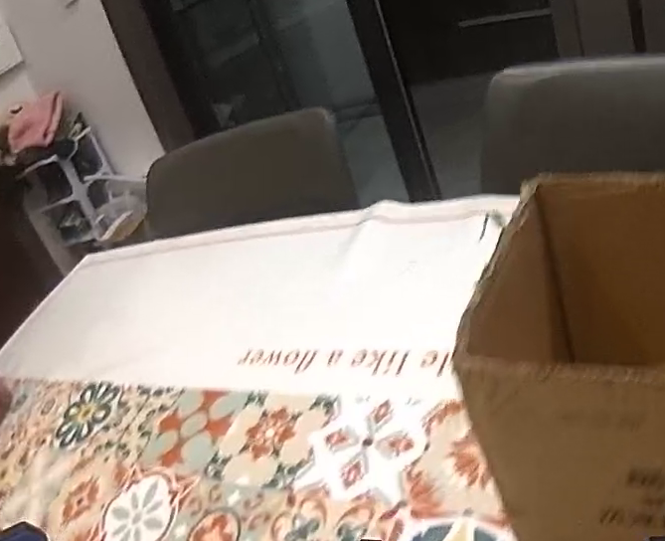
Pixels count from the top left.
Would the point at [68, 256] be more than 3 meters from the camera in this shot? Return a boolean.
False
What's nearer the camera in this picture, the point at [396, 37] or the point at [513, 504]? Reply in plain English.
Of the point at [396, 37] and the point at [513, 504], the one in front from the camera's view is the point at [513, 504].
What's the range from the camera to the point at [231, 16]? Reply in plain English.
The camera's distance to the point at [231, 16] comes out to 1.78 meters.
The point at [68, 256] to the point at [619, 399], how far? Reply in plain English.
Measured point to point, the point at [68, 256] and the point at [619, 399] are 2.35 meters apart.
Which is farther out, the point at [12, 311] or the point at [240, 315]? Reply in plain English.
Of the point at [12, 311] and the point at [240, 315], the one with the larger depth is the point at [12, 311].
From the point at [396, 37], how far is the point at [12, 311]? Reply in plain English.
Going straight from the point at [396, 37] to the point at [12, 311] covers 1.57 meters.
What distance separates the point at [619, 399] from the camera? Reply in plain English.
From where the picture was taken, the point at [619, 399] is about 0.20 meters away.
